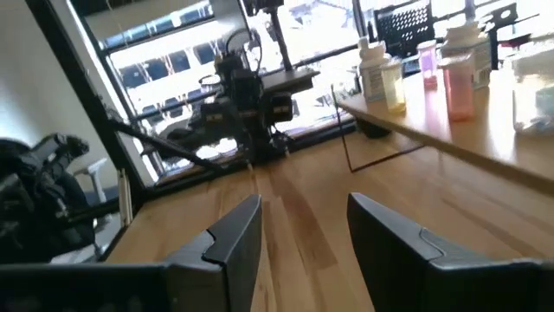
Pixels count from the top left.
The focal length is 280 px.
If you want to line up with the pink bottle at x=456, y=65, is it a left or a right move?

right

Given the wrist camera frame, should the end effector be moved up or down to point directly at the pink bottle at x=456, y=65?

up

Would the gripper still be short of the pink bottle at x=456, y=65 after advancing 10 cm in the direction it points?

yes

